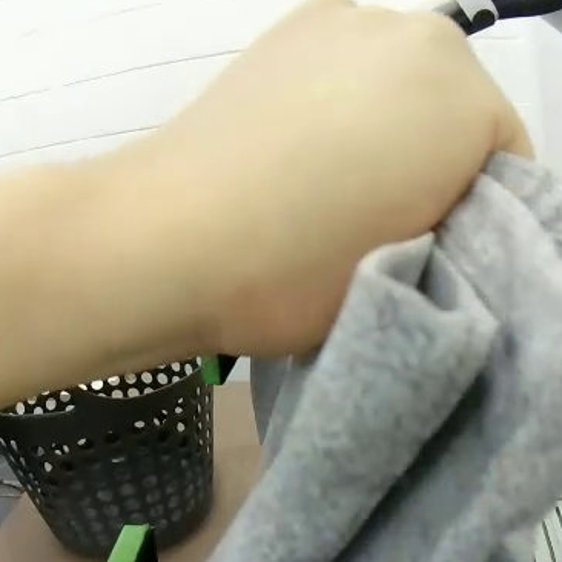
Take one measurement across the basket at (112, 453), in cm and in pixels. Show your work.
Actual size: about 18.9 cm
Edges: (24, 488), (213, 445)
Size in pixels = sqrt((213 - 24)^2 + (488 - 445)^2) = 194 px
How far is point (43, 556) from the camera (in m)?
0.553
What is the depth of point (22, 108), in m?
1.709
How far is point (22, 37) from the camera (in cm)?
159.8
